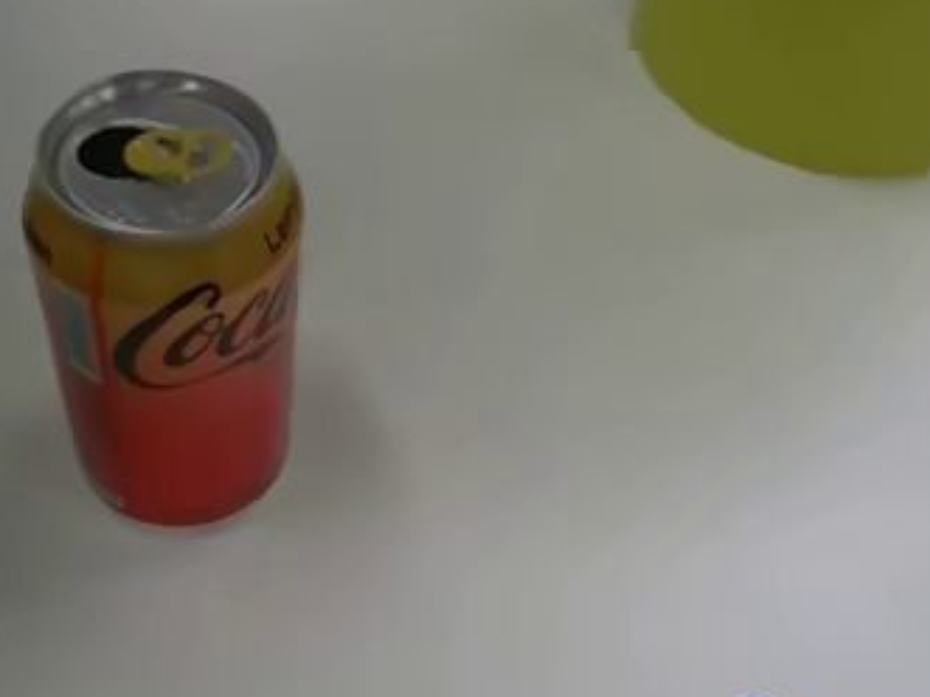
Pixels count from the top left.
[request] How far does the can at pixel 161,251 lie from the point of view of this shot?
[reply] around 23.7 centimetres
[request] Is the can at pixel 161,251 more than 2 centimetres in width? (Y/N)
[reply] Y
